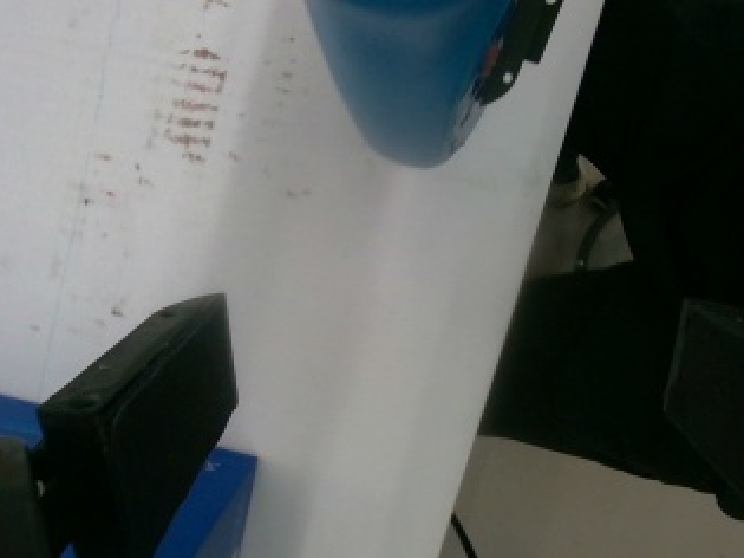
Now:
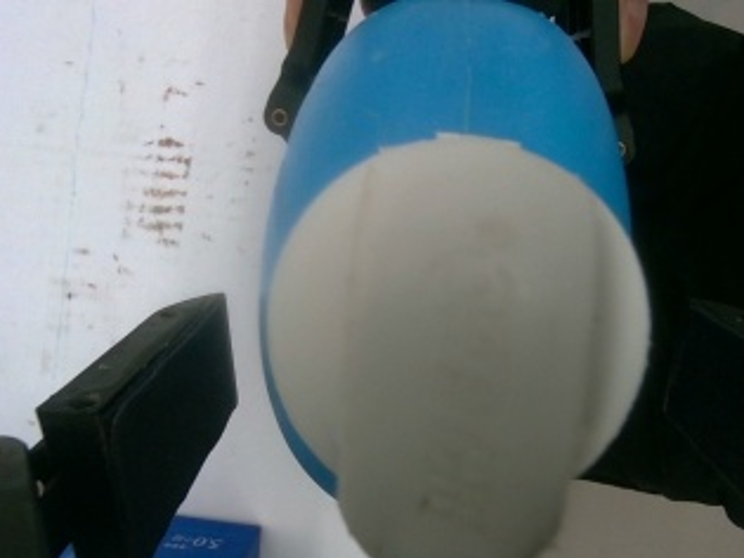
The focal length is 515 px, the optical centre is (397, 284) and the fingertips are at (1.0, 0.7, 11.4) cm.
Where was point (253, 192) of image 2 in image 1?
[287, 115]
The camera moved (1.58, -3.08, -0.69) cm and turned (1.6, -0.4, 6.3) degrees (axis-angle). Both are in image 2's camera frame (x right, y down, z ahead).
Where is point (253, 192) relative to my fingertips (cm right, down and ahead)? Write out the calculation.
In image 1: (287, 115)
Lens distortion: small
Without the rotation = (287, 115) rotated by (-1.6, 0.4, -6.3) degrees = (275, 144)
Parallax in y = 144 - 192 = -48 px
Pixels from centre = 144 - 284 = -140 px
Depth = (focal length * move down - pixels from centre * move ahead) / parallax = (515 * (-3.08) - (-140) * (-0.69)) / (-48) = (-1586.2 - 96.6) / (-48) = -1682.8 / (-48) = 35.1 cm
Right of the camera = (x - centre x) * depth / focal length = (253 - 397) * 35.1 / 515 = -9.8 cm
Down from the camera = (y - centre y) * depth / focal length = (192 - 284) * 35.1 / 515 = -6.3 cm
Offset = (right, down, depth) - fingertips = (-9.8, -6.3, 35.1) - (1.0, 0.7, 11.4) = (-10.8, -7.0, 23.7) cm
Between the fingers? no
